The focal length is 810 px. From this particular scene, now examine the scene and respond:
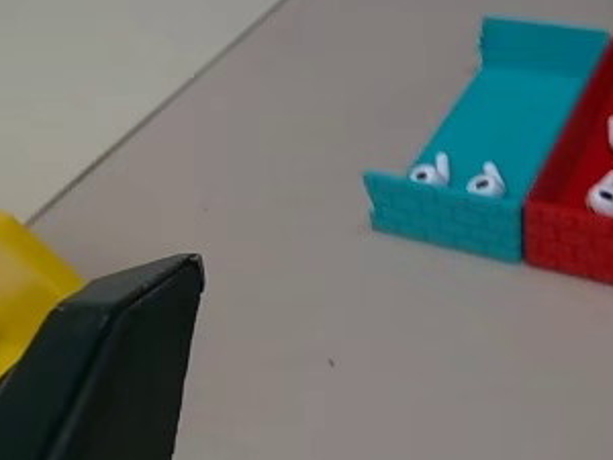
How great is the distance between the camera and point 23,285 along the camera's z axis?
0.304 metres

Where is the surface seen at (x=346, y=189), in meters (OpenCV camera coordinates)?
(0.020, -0.020, 0.392)

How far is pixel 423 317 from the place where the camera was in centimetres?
32.0

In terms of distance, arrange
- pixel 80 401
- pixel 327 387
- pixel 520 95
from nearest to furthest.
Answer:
pixel 80 401
pixel 327 387
pixel 520 95

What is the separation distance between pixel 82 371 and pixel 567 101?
0.377 meters

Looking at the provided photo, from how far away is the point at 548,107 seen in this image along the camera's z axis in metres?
0.405

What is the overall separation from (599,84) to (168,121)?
237mm

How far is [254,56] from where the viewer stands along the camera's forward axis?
1.680 ft

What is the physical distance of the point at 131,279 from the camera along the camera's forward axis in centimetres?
9.3

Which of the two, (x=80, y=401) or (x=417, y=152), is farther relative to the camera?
(x=417, y=152)

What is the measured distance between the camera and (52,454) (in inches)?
2.53

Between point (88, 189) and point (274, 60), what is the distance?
143mm

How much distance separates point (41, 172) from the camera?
45.4 centimetres

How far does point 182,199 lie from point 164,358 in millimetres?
327

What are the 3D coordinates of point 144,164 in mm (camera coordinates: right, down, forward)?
(-85, -35, 442)

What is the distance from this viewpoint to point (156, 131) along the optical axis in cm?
46.5

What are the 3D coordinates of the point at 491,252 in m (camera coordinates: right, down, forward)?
(0.079, 0.010, 0.336)

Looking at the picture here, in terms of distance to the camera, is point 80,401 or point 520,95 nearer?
point 80,401

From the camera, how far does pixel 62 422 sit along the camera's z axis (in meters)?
0.067

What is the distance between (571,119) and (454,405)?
5.81 inches

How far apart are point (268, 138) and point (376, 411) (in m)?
0.192

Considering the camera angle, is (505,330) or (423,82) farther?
(423,82)

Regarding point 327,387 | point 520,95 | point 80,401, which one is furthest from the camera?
point 520,95
